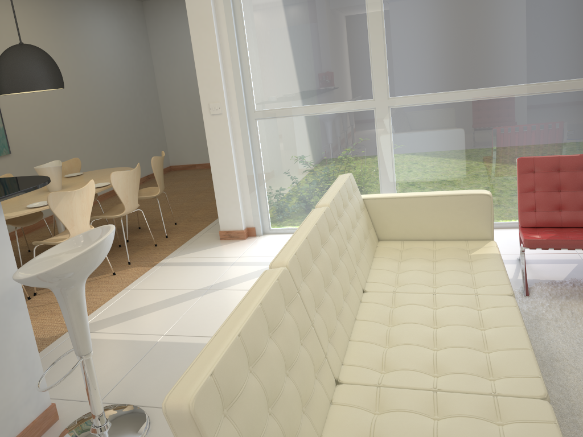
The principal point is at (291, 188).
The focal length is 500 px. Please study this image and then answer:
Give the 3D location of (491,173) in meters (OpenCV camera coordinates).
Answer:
(1.79, -0.13, 4.52)

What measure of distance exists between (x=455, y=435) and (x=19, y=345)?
1.98 m

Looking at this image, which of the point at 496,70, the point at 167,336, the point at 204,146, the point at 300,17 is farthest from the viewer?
the point at 204,146

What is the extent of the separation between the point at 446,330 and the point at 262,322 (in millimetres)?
1032

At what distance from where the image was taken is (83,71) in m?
7.60

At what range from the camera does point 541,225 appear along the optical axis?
3.56 metres

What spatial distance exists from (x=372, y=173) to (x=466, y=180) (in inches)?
33.5

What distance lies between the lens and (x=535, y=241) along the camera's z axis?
3.18 m

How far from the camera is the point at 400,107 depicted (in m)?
4.59

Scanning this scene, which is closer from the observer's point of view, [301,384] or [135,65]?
[301,384]

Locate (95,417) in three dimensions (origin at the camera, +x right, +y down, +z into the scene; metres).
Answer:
(-0.92, 1.08, 2.37)

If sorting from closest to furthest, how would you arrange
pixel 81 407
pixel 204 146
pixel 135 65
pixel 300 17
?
pixel 81 407 → pixel 300 17 → pixel 135 65 → pixel 204 146

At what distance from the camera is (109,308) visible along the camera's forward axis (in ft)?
12.7

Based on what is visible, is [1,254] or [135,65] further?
[135,65]

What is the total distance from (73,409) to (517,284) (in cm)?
288

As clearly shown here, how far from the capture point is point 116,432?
7.77 ft

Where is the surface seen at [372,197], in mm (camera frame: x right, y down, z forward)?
(530, 59, 3295)

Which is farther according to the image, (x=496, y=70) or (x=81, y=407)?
(x=496, y=70)

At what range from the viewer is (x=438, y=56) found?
439 centimetres

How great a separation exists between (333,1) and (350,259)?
2.81m

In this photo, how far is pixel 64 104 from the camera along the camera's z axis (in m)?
7.17

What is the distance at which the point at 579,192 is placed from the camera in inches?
138

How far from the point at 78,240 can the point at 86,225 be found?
2058mm
